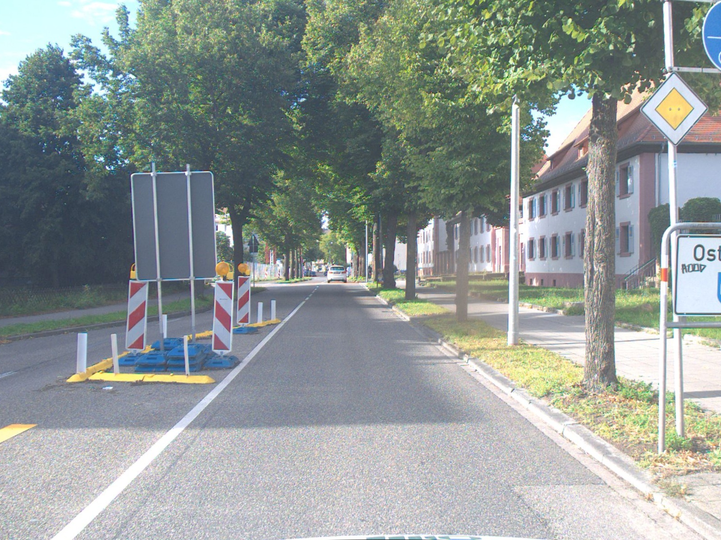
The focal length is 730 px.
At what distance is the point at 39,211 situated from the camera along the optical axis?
125 feet

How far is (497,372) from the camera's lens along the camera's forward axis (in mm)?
10101

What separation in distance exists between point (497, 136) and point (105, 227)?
29349mm

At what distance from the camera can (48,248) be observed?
36492 millimetres

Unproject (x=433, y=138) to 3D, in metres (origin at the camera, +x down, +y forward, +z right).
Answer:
(-2.97, 17.14, 1.72)

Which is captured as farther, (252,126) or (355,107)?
(355,107)

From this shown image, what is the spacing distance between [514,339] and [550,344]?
659 millimetres

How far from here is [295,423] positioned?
7100 millimetres

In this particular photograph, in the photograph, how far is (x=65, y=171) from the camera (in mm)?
36204

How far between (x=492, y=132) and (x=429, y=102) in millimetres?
1747

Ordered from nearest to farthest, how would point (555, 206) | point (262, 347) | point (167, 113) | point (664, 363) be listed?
point (664, 363), point (262, 347), point (167, 113), point (555, 206)

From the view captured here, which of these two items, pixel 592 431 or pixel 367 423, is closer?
pixel 592 431

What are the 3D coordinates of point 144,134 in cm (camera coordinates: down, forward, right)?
(-533, 3021, -886)

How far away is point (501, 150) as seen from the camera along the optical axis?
641 inches

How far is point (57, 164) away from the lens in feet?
122

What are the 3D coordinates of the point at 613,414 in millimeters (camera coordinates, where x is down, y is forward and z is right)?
(1298, 6797, 2386)

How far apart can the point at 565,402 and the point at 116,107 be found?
23434mm

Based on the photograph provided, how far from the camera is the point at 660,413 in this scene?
627 centimetres

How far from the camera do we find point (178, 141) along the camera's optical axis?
26.0 m

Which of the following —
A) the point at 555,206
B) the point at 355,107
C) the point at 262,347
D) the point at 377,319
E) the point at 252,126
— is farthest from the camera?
the point at 555,206

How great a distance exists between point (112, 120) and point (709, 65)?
26.2m

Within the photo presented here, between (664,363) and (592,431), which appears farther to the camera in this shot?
(664,363)

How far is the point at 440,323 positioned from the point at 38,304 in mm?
13526
